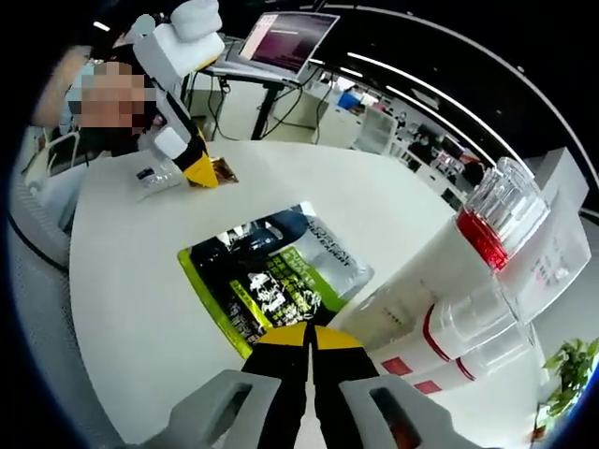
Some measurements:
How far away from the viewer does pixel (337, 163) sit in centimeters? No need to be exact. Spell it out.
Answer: Forty-three centimetres
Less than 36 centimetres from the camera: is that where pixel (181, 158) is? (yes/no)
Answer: Yes
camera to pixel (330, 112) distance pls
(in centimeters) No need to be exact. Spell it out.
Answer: Two hundred thirty-seven centimetres
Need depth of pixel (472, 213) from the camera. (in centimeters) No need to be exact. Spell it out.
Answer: Eight centimetres
